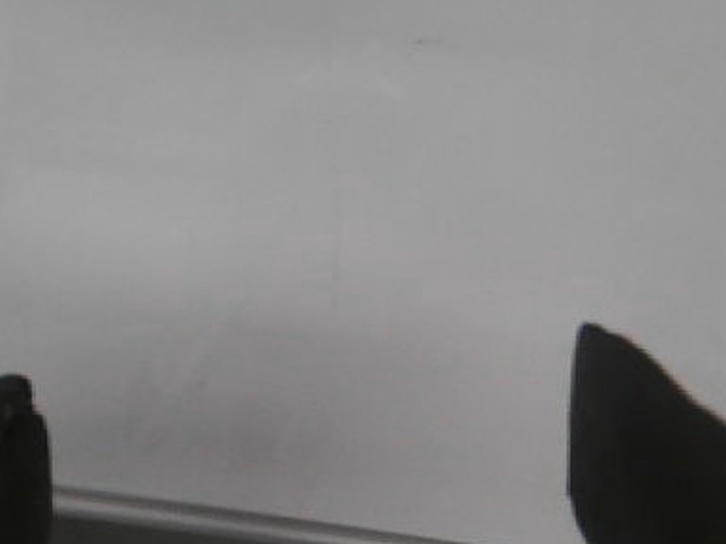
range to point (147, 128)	31.7 centimetres
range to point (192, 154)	32.3 centimetres
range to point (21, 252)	35.2 centimetres
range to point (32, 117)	31.5 centimetres
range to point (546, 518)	43.9 centimetres
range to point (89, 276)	35.9 centimetres
